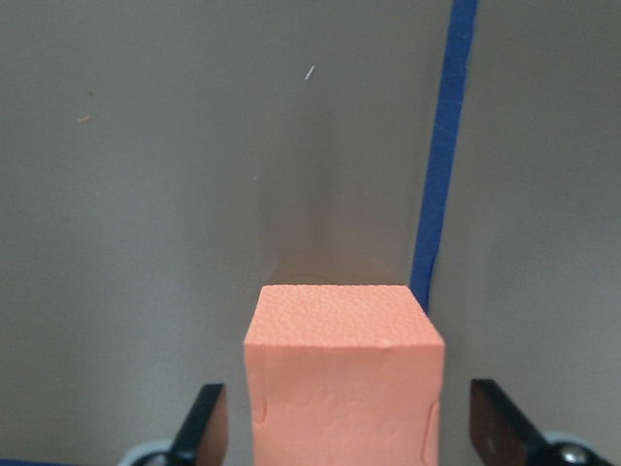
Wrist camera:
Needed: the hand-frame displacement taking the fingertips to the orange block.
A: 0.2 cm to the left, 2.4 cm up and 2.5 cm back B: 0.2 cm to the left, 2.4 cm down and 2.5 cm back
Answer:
A
